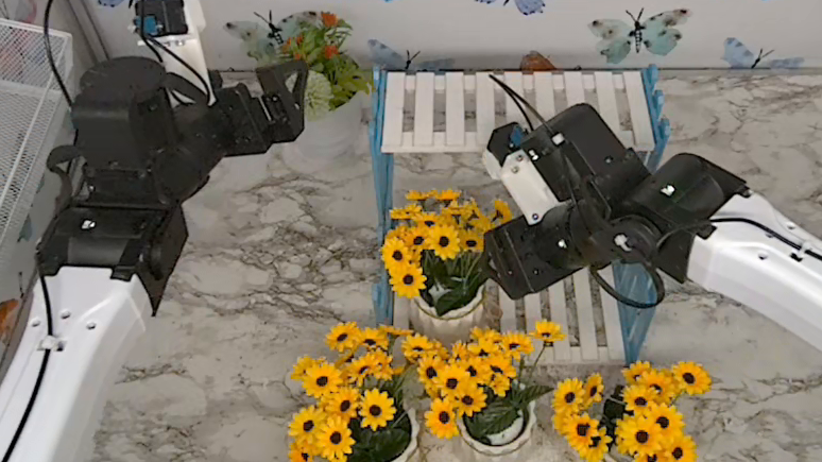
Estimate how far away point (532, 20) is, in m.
1.199
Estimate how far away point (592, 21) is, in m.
1.210
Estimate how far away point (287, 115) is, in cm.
67.6
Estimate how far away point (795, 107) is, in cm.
119.9
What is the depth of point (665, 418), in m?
0.728
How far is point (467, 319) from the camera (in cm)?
88.5
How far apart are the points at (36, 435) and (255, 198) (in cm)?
65.2
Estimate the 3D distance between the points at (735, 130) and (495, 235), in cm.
59.6
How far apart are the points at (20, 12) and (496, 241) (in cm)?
73.5
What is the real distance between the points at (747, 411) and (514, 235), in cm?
40.6
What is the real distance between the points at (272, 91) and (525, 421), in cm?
42.7
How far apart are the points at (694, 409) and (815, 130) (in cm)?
49.5
